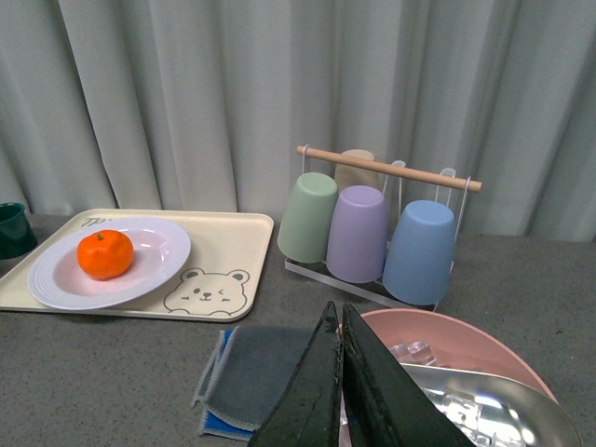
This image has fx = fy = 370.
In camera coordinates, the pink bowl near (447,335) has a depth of thirty-six centimetres.
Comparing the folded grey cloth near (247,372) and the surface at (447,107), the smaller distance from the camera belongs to the folded grey cloth near (247,372).
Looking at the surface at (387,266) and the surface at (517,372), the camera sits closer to the surface at (517,372).
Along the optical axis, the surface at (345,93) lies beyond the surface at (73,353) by sixteen centimetres.
